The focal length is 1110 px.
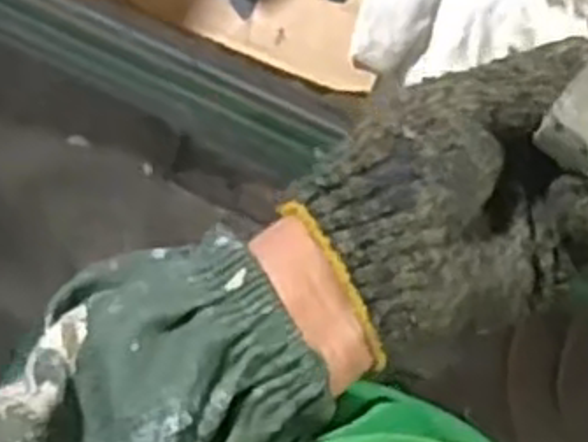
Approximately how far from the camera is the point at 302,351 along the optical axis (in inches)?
13.21

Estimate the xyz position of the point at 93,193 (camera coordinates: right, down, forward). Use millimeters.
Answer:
(-241, -33, 1367)

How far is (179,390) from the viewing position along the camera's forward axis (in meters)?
0.311

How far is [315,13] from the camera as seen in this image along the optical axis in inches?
17.12

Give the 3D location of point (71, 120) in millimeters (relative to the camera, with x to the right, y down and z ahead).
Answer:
(-269, -122, 1368)

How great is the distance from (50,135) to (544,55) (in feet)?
3.514

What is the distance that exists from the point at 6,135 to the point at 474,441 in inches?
35.93

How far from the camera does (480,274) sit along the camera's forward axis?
1.166 feet

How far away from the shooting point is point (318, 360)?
1.114 ft

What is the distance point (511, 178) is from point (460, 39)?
92mm

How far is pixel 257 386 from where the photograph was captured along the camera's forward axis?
1.080ft

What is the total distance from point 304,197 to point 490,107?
66 millimetres

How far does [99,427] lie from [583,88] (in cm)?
17.5

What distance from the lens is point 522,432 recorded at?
1345 millimetres

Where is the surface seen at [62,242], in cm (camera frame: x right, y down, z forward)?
(-27.9, 2.7, 136.6)

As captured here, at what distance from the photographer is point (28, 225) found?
1371mm

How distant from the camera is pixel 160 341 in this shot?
32.3 cm
